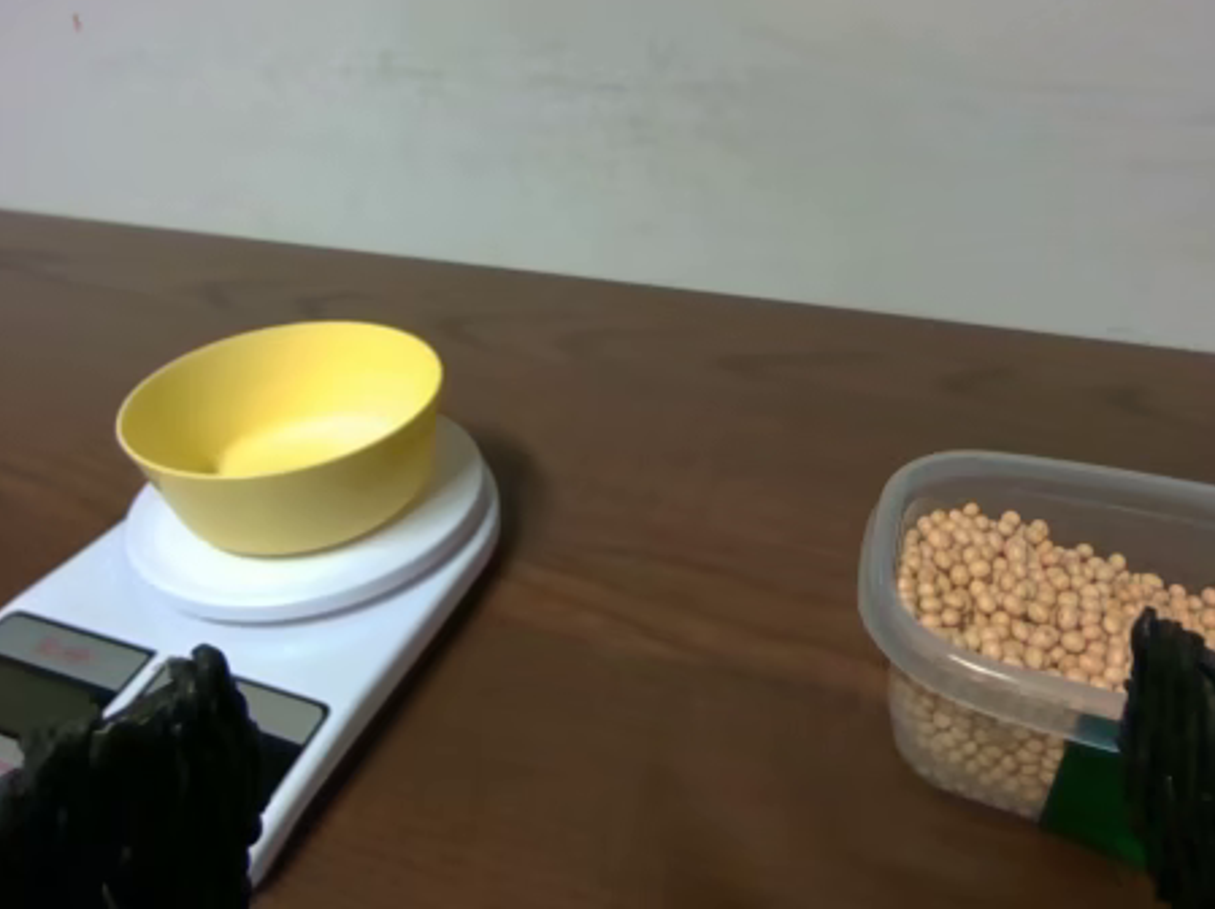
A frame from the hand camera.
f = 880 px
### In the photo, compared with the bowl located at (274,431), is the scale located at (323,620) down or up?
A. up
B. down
B

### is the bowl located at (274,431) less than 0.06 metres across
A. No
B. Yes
A

